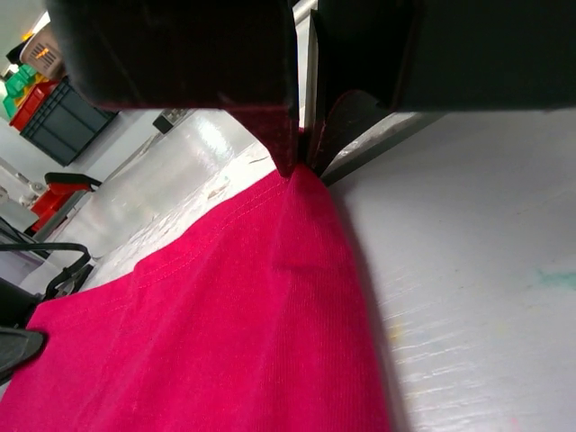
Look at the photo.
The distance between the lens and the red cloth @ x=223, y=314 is 0.131m.
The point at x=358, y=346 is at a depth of 0.083m.
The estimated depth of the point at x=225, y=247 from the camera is 0.158m.
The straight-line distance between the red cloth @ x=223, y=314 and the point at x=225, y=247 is 0.035m.
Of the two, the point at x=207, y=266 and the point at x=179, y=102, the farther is the point at x=207, y=266.
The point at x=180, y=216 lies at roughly 0.252m from the camera.
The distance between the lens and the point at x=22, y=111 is 2.195m.
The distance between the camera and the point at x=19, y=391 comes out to 0.205m.
